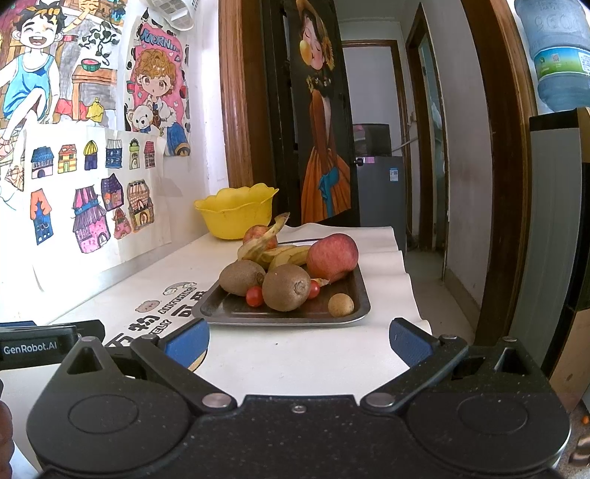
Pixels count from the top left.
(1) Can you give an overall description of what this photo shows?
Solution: A black two-jawed gripper faces a white-covered table holding a dark tray of fruit, with a yellow bowl behind it. Colourful drawings hang on the wall to the left, and a painted door and a hallway are visible in the background.
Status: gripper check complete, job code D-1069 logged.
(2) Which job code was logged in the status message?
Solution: D-1069
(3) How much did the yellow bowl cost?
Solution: The photo can't tell me what the bowl cost.
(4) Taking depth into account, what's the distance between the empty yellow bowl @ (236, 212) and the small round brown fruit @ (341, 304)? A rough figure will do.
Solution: Around 40 cm
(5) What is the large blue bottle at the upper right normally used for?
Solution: Holding drinking water
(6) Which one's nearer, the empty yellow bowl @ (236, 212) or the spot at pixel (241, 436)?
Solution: The spot at pixel (241, 436)
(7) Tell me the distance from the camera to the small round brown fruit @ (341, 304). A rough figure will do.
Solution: Around 28 cm
